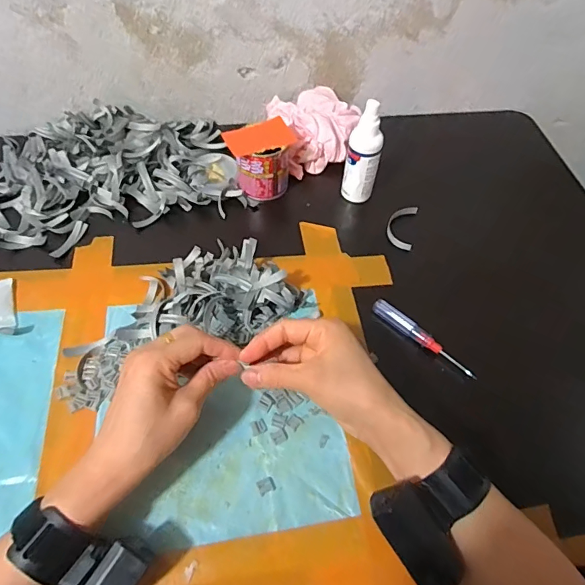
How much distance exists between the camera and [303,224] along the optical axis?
0.541 m

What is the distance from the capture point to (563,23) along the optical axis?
0.609 meters

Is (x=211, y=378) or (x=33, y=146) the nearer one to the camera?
(x=211, y=378)

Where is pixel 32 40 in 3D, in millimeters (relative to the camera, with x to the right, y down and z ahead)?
(-316, -307, 538)

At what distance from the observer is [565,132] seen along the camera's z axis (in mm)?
746

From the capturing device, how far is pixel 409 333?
1.497 feet

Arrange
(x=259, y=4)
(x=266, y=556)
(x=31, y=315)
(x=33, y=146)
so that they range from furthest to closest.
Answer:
1. (x=33, y=146)
2. (x=259, y=4)
3. (x=31, y=315)
4. (x=266, y=556)

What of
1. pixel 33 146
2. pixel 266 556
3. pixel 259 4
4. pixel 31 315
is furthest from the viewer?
pixel 33 146

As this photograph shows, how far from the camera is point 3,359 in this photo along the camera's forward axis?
429 millimetres

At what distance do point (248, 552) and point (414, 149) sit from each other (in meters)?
0.578

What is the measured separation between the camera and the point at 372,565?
0.342 metres

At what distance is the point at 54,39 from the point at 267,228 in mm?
345

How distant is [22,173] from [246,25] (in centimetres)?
33.7

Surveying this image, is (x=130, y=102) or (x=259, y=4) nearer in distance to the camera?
(x=259, y=4)

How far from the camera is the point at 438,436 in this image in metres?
0.328

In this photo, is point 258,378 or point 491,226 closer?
point 258,378

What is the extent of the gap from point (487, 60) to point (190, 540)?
0.705 meters

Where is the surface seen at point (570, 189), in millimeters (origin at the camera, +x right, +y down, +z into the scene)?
(373, -138, 593)

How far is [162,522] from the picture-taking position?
13.94 inches

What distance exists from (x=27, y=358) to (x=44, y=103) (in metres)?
0.369

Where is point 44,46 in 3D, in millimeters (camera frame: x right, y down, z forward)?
(-306, -303, 545)

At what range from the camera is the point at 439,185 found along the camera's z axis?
0.671m

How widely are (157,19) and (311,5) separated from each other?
0.623 feet
